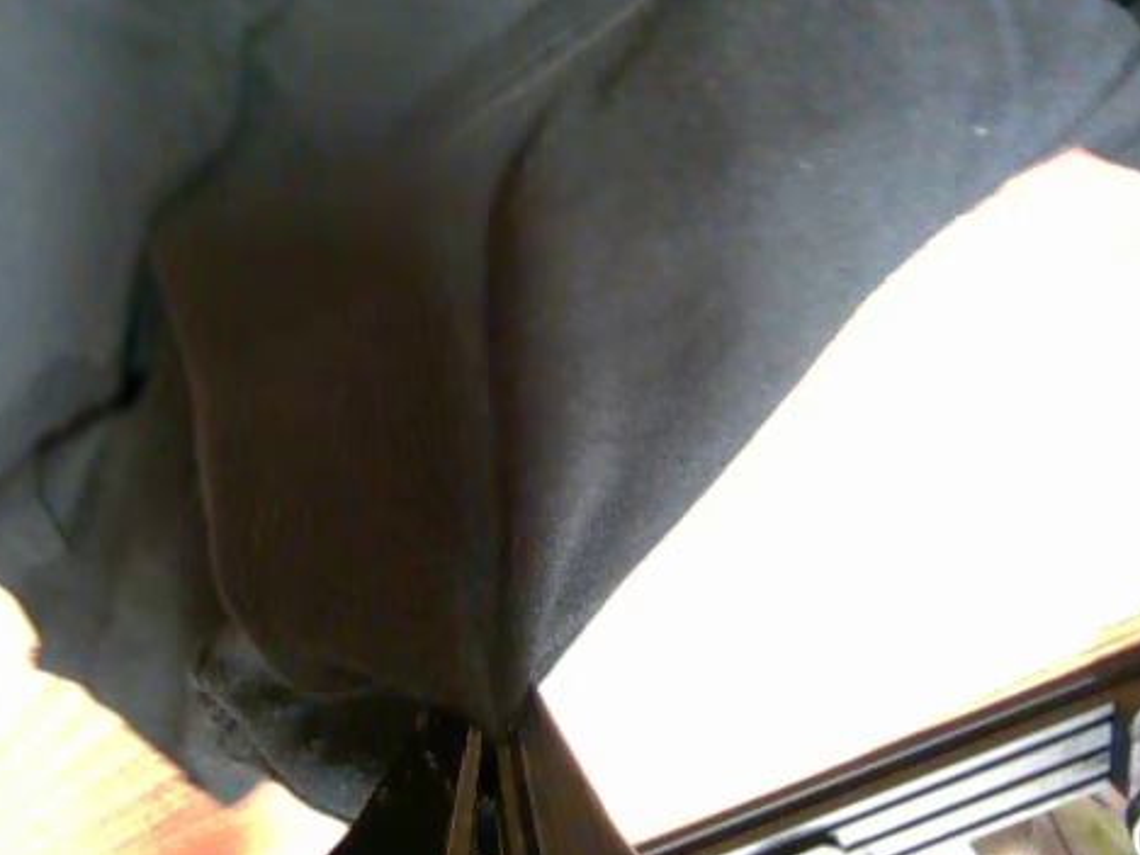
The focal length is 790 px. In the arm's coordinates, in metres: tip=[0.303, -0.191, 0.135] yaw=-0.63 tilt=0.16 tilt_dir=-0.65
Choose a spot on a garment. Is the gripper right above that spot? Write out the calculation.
Garment: pixel (545, 214)
Spot straight below the gripper: (415, 370)
Offset right in the image ~ 0.034 m
Offset up in the image ~ 0.033 m
Image right, in the arm's axes = (cos(yaw), sin(yaw)) = (cos(-0.63), sin(-0.63)) = (0.808, -0.589)
Image up, in the arm's axes = (-sin(yaw), cos(yaw)) = (0.589, 0.808)
Move = offset right * image right + offset up * image up = 0.034 * (0.808, -0.589) + 0.033 * (0.589, 0.808) = (0.047, 0.007) m
Goal = tip + move = (0.303, -0.191) + (0.047, 0.007) = (0.350, -0.184) m
Distance to move = sqrt(0.047**2 + 0.007**2) = 0.048 m
Lined up (within 0.02 m)? 0.048 >= 0.02, so no
